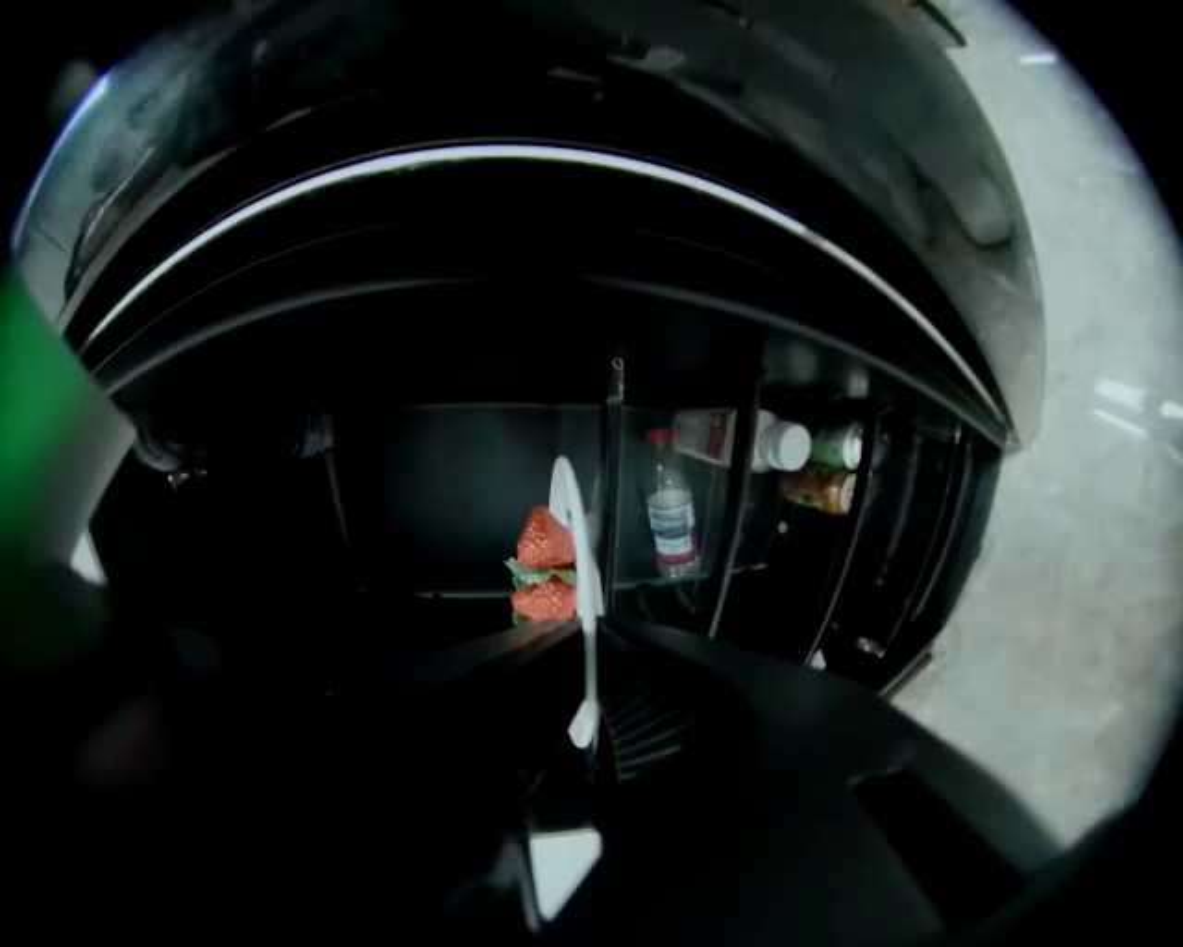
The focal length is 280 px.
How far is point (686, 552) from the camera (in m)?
0.386
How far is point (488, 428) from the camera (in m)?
0.330
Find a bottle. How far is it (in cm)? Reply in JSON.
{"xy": [670, 520], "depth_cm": 37.6}
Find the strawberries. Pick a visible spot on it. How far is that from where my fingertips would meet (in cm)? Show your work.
Where the fingertips would meet: pixel (575, 605), depth: about 10.7 cm
Strawberries: pixel (544, 544), depth: about 14.6 cm
Ahead = object depth - fingertip depth = 14.6 - 10.7 = 3.9 cm
Right of the fingertips: about -1.9 cm
Down from the fingertips: about -1.5 cm
Total distance = sqrt(ahead^2 + right^2 + down^2) = sqrt(3.9^2 + (-1.9)^2 + (-1.5)^2) = 4.6 cm
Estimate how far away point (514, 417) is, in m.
0.331
